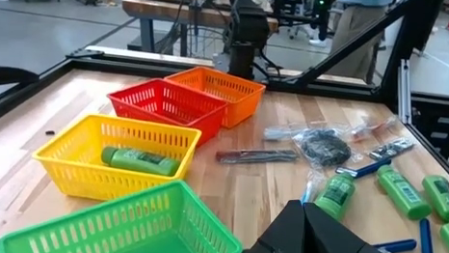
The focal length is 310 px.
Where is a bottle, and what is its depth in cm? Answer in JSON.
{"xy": [410, 204], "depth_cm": 41.2}
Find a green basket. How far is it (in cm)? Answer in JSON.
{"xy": [147, 237], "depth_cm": 31.8}
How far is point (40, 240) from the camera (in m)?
0.251
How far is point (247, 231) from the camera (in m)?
0.361
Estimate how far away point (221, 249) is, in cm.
28.3
